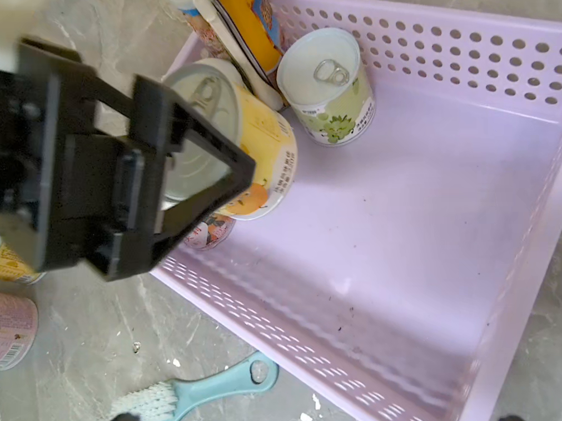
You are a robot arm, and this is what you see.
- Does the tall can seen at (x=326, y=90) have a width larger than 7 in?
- No
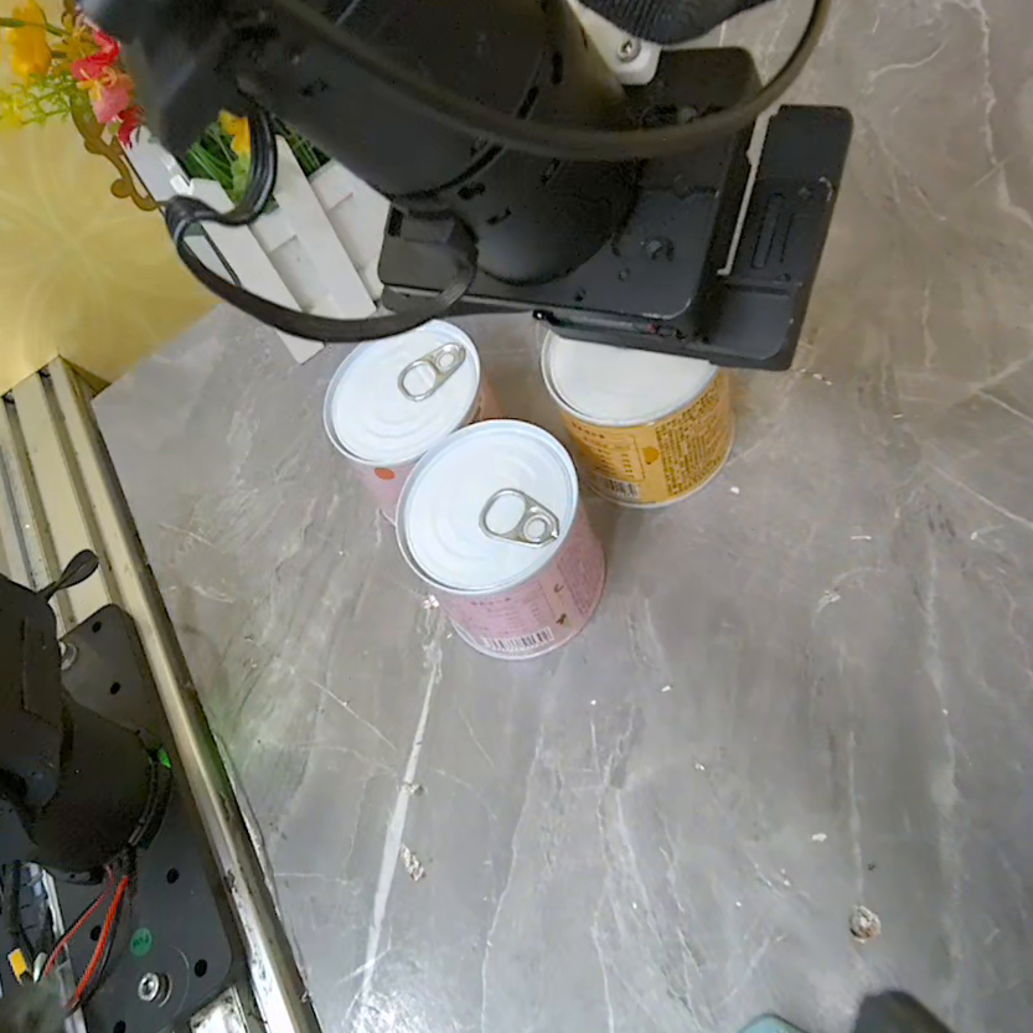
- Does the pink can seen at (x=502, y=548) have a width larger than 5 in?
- No
